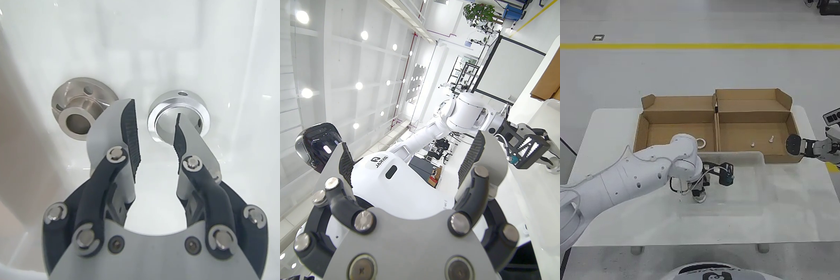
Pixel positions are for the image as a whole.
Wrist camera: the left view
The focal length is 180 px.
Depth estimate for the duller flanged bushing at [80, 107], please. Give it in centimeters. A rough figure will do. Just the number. 13
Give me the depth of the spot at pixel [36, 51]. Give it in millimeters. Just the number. 127
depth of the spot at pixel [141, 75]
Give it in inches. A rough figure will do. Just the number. 5
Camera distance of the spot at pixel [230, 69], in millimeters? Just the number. 121
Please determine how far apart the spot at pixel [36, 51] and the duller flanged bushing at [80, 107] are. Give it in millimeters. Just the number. 52
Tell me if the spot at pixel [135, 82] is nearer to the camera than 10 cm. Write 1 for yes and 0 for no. 0
